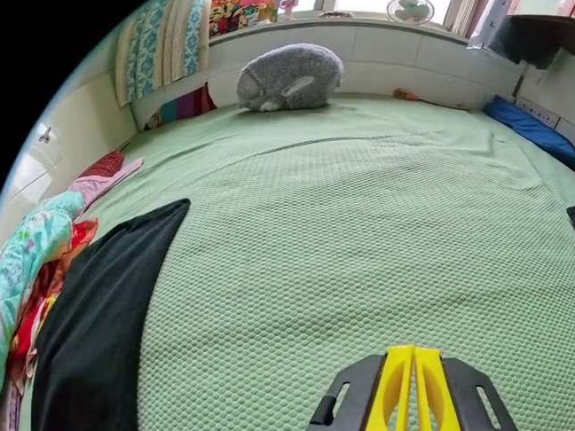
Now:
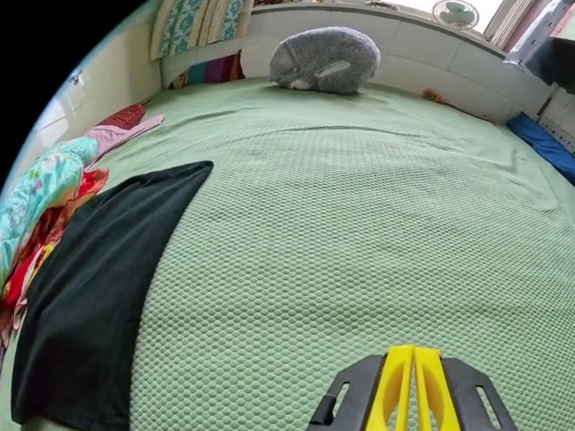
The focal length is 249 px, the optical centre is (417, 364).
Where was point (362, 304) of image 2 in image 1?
[335, 312]
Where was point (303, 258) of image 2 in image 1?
[277, 276]
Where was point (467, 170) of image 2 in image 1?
[439, 162]
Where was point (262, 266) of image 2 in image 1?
[240, 290]
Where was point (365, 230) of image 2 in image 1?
[335, 239]
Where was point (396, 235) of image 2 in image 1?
[366, 239]
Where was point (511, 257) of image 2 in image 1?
[490, 241]
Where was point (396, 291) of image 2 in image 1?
[368, 294]
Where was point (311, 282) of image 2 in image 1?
[285, 298]
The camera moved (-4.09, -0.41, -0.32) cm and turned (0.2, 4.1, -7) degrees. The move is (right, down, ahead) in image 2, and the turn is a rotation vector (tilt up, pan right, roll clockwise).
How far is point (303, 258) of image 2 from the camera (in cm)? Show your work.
In image 1: (277, 276)
Lens distortion: too large to triangulate
Depth by eye ≈ 24.5 cm
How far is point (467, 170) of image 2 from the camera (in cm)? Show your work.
In image 1: (439, 162)
Lens distortion: too large to triangulate
Depth by eye ≈ 45.7 cm
